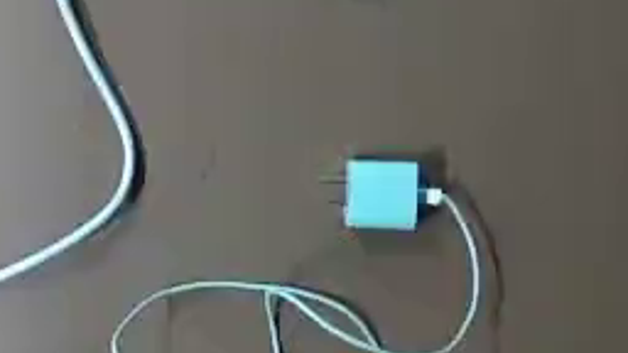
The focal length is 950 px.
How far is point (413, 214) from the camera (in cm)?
59.1
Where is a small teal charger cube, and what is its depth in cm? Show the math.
Location: (383, 187)
Edge pixels: (347, 194), (420, 194)
Span in pixels = 420 - 347 = 73 px
True span ≈ 4.6 cm
Distance from the camera = focal length * true span / span in pixels = 950 * 4.6 / 73 = 59.9 cm
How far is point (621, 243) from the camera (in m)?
0.614
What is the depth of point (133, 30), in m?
0.609
